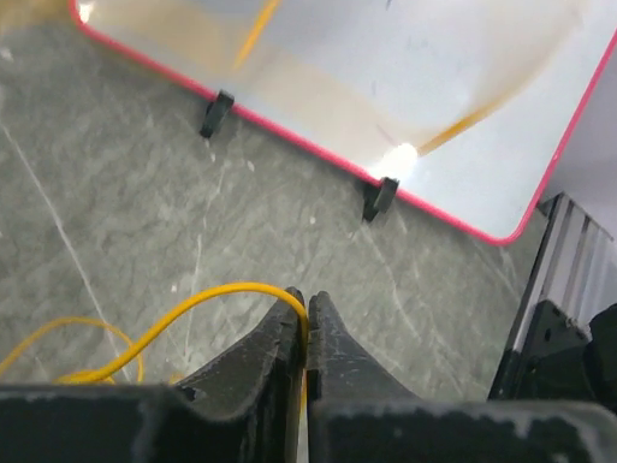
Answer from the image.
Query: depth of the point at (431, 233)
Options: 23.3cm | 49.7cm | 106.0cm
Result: 49.7cm
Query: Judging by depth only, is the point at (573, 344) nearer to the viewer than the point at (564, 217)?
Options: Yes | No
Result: Yes
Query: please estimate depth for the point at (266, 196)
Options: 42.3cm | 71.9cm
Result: 42.3cm
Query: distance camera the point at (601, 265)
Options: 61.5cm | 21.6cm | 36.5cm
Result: 61.5cm
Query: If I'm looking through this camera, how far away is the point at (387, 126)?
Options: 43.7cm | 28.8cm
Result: 43.7cm
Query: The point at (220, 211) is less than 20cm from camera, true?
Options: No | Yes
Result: No
